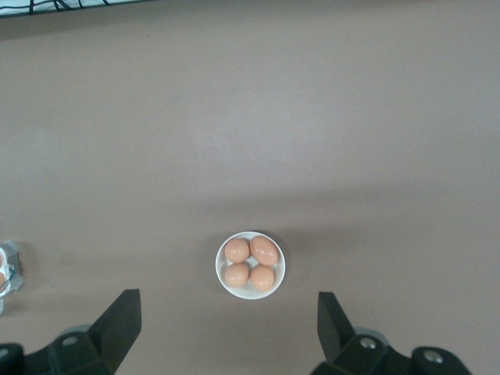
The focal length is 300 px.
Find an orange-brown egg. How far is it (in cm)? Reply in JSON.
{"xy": [262, 275], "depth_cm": 51.7}
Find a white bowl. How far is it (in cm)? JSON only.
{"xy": [247, 292], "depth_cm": 52.9}
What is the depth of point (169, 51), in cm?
53.5
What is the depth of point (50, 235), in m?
0.587
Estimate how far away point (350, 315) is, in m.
0.560
